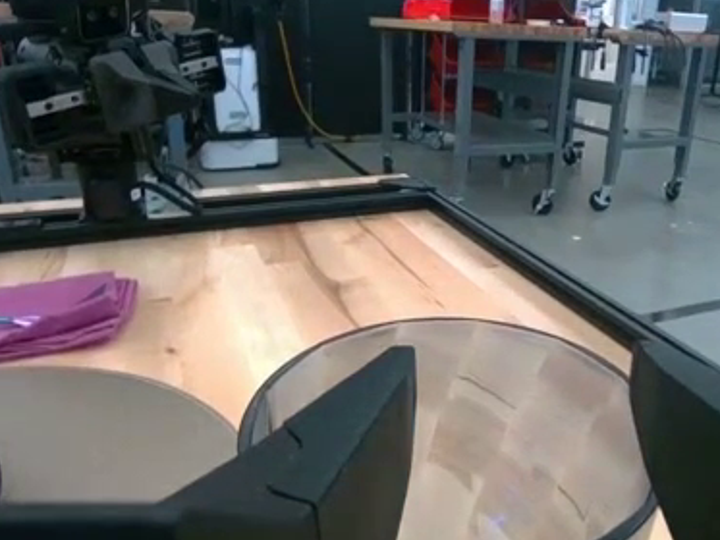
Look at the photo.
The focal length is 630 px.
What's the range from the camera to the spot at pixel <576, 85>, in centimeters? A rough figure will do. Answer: About 338 centimeters.
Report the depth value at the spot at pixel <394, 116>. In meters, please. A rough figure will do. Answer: About 4.10 meters.
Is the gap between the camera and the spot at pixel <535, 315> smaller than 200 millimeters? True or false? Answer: False.
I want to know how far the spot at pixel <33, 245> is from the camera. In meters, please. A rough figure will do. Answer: About 0.69 meters.
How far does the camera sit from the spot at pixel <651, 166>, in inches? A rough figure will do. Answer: About 164 inches.
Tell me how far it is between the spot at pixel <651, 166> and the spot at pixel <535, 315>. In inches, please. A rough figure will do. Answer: About 165 inches.
